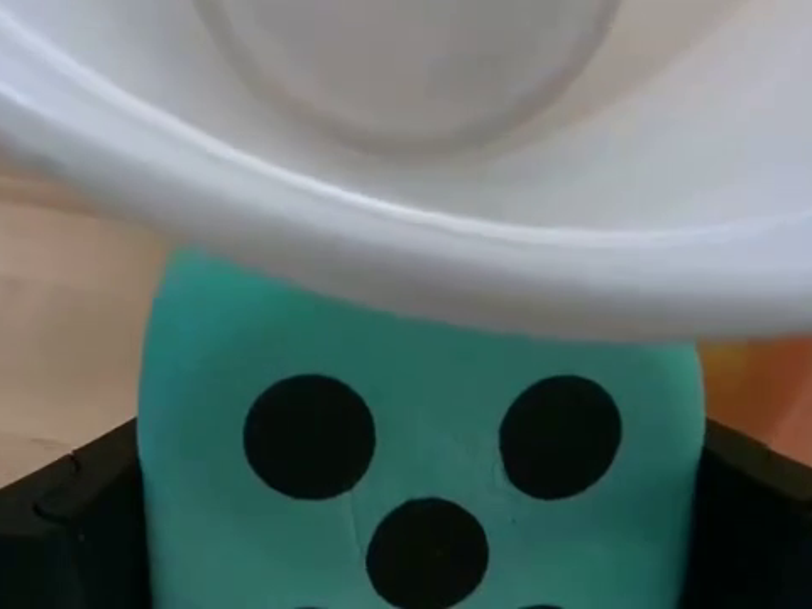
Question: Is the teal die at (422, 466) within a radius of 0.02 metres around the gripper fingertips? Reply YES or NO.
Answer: NO

